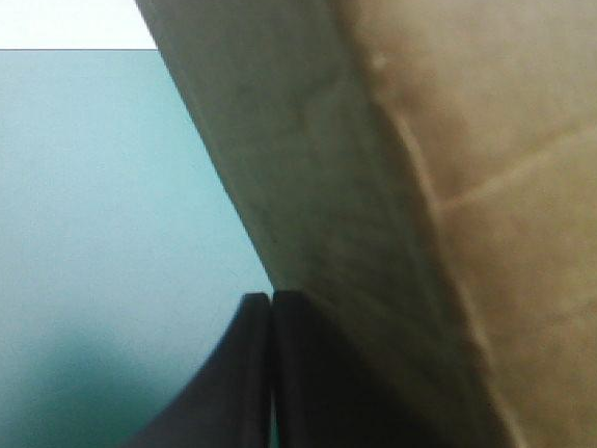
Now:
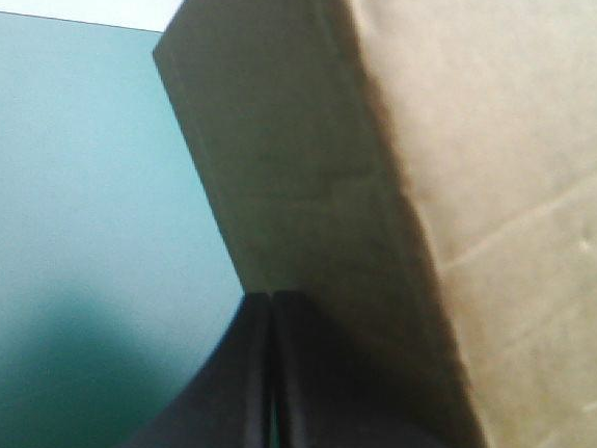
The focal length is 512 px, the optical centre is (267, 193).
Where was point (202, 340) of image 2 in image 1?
[200, 339]
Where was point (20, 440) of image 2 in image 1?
[23, 447]
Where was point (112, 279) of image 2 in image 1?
[105, 289]
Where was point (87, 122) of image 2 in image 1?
[73, 143]
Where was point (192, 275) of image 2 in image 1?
[186, 279]
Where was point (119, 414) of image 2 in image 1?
[119, 416]
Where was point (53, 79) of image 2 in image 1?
[37, 107]
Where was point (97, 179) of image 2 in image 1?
[85, 196]
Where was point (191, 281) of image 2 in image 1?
[185, 284]
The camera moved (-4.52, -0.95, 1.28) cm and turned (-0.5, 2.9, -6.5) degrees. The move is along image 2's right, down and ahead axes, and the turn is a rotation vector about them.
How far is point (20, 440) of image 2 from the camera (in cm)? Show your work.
Same point in image 1: (23, 447)
Lens distortion: small
Without the rotation = (23, 447) rotated by (0.5, -2.9, 6.5) degrees = (-36, 417)
Disparity in x = -36 − 20 = -56 px
Pixels from centre = -36 − 267 = -303 px
Depth = (focal length × move right − pixels from centre × move ahead) ÷ disparity = (512 × (-4.52) − (-303) × 1.28) ÷ (-56) = (-2314.24 − (-387.84)) ÷ (-56) = -1926.4 ÷ (-56) = 34.4 cm
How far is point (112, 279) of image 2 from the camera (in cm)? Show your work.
Same point in image 1: (105, 289)
Lens distortion: small
Without the rotation = (105, 289) rotated by (0.5, -2.9, 6.5) degrees = (66, 265)
Disparity in x = 66 − 112 = -46 px
Pixels from centre = 66 − 267 = -201 px
Depth = (focal length × move right − pixels from centre × move ahead) ÷ disparity = (512 × (-4.52) − (-201) × 1.28) ÷ (-46) = (-2314.24 − (-257.28)) ÷ (-46) = -2056.96 ÷ (-46) = 44.7 cm
